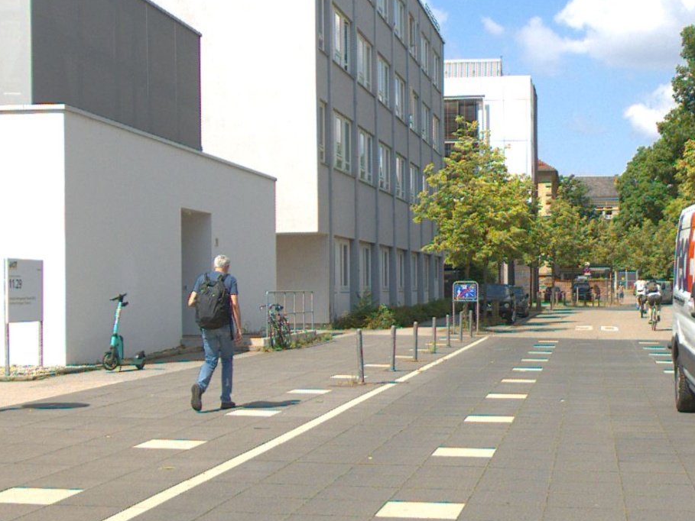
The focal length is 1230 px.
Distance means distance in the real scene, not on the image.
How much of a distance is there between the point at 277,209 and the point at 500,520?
33.6m

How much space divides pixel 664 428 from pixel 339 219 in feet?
104

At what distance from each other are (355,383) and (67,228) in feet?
21.1

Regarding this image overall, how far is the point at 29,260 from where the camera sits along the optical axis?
20.6m

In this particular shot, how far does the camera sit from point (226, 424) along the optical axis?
1334 cm

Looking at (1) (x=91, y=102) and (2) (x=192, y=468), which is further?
(1) (x=91, y=102)

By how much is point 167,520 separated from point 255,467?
2.30m

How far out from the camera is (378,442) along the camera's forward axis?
11768mm

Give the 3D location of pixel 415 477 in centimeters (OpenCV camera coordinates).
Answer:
(53, 162, 962)

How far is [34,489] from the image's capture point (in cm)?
913

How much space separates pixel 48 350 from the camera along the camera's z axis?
72.7 feet

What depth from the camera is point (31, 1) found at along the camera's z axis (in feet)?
80.9

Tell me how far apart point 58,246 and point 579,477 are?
47.4ft

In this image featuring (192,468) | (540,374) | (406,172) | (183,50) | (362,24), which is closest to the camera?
(192,468)

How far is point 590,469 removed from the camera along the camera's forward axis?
10.2m

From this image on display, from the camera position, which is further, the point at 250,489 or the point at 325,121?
the point at 325,121

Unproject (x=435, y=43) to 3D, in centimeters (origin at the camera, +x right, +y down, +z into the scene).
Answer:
(521, -1224, 7287)

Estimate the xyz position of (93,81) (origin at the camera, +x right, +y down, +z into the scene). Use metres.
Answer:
(-5.48, -3.70, 27.42)

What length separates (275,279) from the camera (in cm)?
3648

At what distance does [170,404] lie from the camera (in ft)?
50.6

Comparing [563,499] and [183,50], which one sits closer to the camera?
[563,499]

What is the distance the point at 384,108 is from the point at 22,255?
33493 millimetres

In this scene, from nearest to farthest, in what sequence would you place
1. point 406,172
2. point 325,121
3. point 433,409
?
point 433,409 → point 325,121 → point 406,172
